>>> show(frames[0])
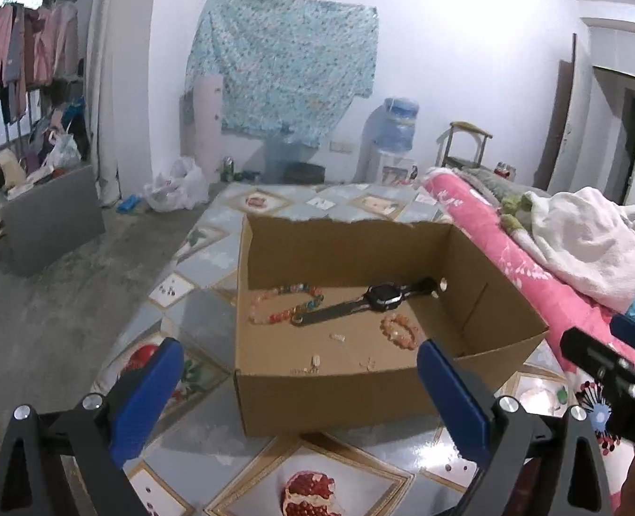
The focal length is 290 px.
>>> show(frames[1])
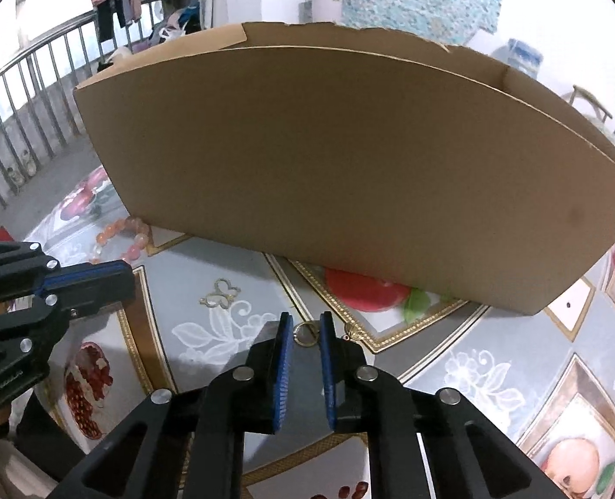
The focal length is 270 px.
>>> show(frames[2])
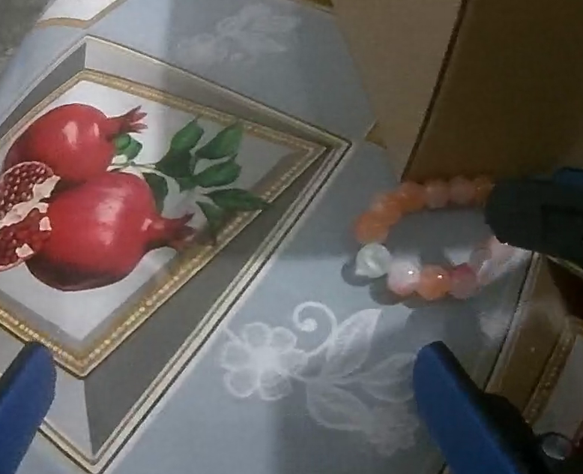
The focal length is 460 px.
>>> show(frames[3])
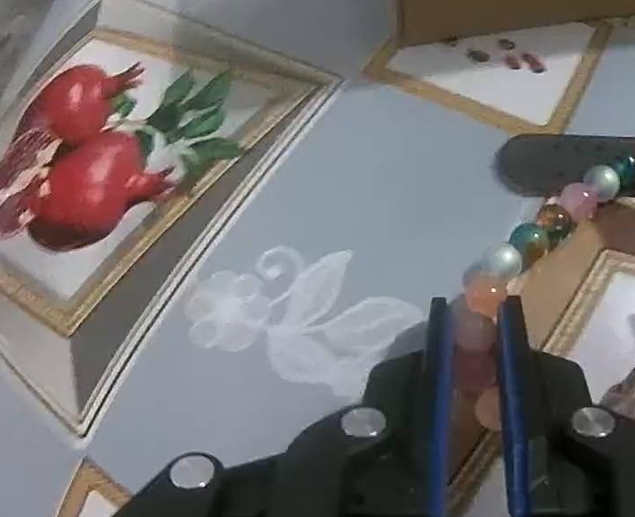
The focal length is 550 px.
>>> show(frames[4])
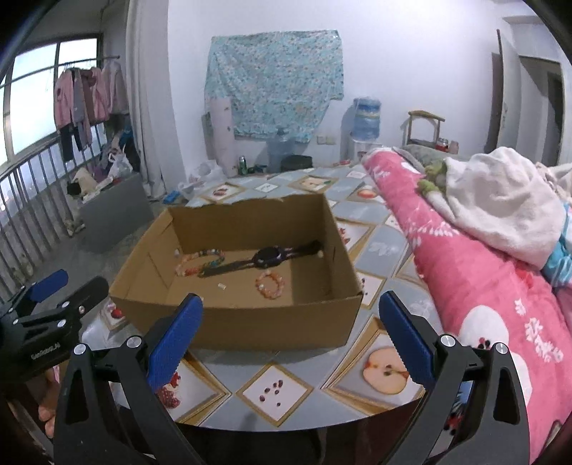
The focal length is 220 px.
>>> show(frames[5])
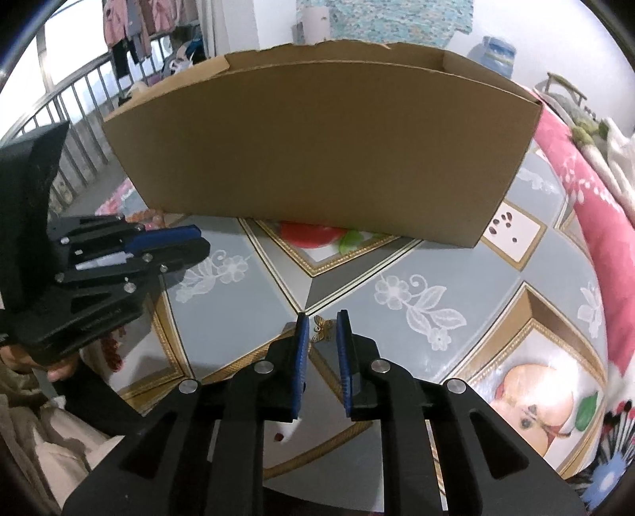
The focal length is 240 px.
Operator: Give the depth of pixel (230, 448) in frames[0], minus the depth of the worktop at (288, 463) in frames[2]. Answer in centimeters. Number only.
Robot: 10.2
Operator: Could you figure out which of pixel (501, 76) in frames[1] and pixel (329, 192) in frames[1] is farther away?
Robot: pixel (501, 76) in frames[1]
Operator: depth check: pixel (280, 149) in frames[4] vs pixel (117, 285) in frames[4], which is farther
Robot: pixel (280, 149) in frames[4]
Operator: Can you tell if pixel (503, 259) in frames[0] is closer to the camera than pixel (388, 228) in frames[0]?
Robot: No.
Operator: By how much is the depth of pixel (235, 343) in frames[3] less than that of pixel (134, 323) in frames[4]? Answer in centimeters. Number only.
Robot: 7.6
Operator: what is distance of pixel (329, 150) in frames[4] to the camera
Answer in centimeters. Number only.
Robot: 201.0
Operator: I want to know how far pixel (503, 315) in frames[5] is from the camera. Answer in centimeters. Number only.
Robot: 11.1
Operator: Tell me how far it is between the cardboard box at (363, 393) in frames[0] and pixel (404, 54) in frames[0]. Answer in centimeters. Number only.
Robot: 220.5
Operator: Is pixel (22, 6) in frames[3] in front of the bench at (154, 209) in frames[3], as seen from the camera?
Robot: No.
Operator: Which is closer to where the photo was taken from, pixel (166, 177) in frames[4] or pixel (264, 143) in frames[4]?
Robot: pixel (166, 177) in frames[4]
